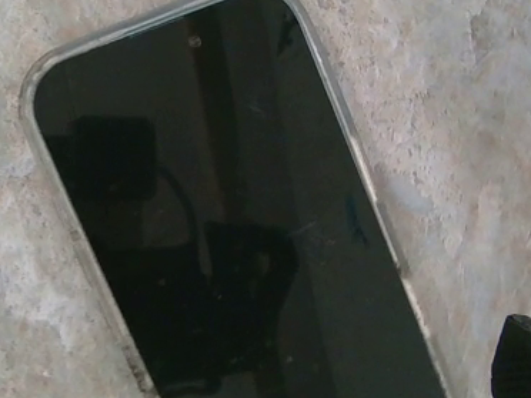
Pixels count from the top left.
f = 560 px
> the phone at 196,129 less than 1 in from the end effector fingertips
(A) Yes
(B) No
(B)
